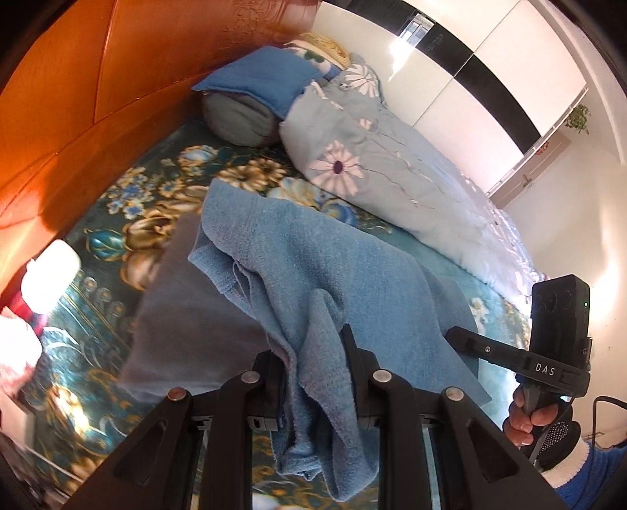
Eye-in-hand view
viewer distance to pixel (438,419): 6 centimeters.
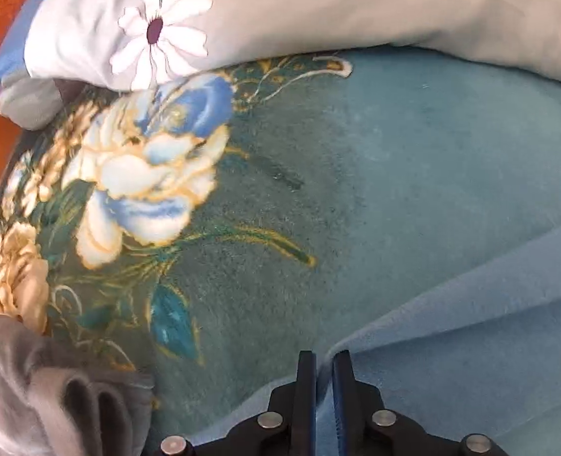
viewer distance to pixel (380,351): 12 centimeters.
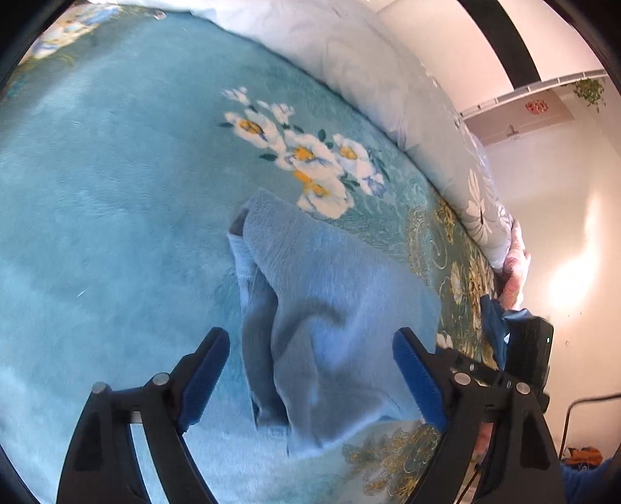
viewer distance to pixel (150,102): 14 centimeters.
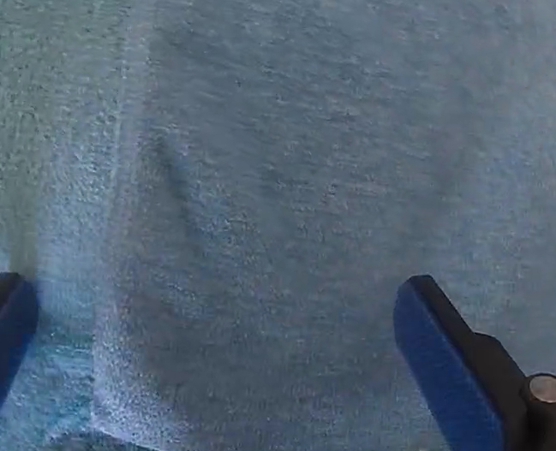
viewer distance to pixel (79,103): 13 centimeters.
